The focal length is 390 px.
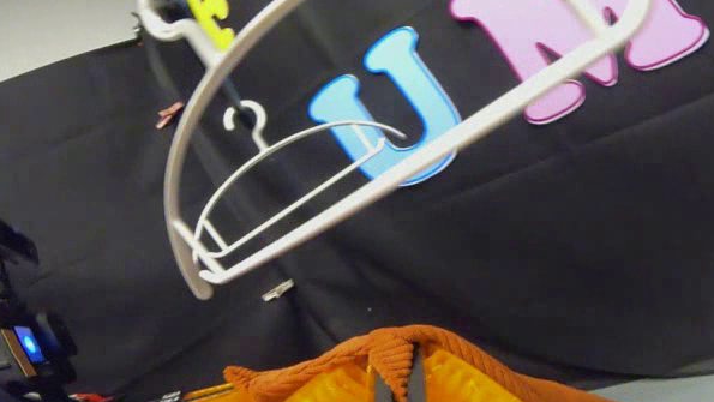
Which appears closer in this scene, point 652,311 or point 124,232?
point 652,311

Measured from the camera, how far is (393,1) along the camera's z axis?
627 mm

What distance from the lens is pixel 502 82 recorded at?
593mm

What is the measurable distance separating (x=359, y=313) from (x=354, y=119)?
24.46 inches

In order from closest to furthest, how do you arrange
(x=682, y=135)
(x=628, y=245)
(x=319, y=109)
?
(x=682, y=135) → (x=628, y=245) → (x=319, y=109)

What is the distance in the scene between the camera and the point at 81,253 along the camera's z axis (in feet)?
3.040

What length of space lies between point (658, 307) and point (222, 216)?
1.168m

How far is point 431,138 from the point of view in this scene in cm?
72.3

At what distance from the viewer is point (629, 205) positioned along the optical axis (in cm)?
55.7

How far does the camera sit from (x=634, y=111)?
18.91 inches

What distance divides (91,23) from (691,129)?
193.8 cm

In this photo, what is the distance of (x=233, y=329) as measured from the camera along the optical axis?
1099mm

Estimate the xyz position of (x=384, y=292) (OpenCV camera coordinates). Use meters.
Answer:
(0.068, 0.273, 0.979)

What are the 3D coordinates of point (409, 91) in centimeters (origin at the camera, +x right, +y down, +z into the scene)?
(10.0, -23.7, 70.1)

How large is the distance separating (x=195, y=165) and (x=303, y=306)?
0.597 m

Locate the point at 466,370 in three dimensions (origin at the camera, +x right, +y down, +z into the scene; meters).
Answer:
(0.034, 0.065, 0.113)

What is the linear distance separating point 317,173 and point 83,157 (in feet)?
2.656

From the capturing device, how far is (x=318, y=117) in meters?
0.852

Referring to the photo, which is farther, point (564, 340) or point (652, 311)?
point (564, 340)

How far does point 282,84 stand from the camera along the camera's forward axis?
86.6 centimetres

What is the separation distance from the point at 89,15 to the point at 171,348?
1478 mm

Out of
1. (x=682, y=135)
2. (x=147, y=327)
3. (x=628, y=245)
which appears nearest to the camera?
(x=682, y=135)

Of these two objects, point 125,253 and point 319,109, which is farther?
point 125,253
